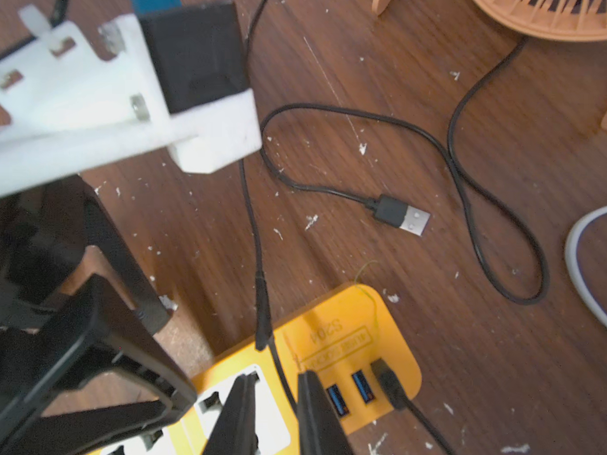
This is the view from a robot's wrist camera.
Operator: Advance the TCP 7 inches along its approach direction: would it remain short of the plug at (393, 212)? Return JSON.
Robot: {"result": false}
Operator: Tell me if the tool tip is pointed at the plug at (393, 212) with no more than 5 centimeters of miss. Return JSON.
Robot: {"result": false}
